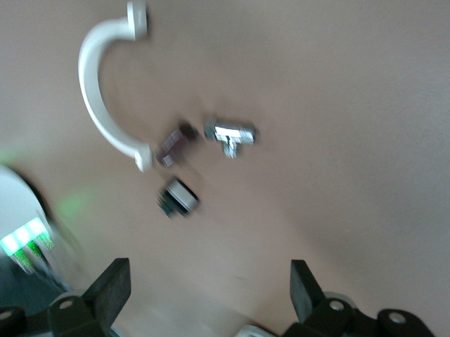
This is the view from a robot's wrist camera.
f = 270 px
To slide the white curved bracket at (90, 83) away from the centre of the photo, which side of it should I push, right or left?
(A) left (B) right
(B) right
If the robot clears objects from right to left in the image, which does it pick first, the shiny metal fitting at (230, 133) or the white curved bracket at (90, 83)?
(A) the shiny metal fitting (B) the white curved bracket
(A) the shiny metal fitting
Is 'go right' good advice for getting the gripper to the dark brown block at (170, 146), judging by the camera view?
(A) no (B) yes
(A) no
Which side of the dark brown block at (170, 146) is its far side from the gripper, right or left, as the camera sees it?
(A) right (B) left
(B) left
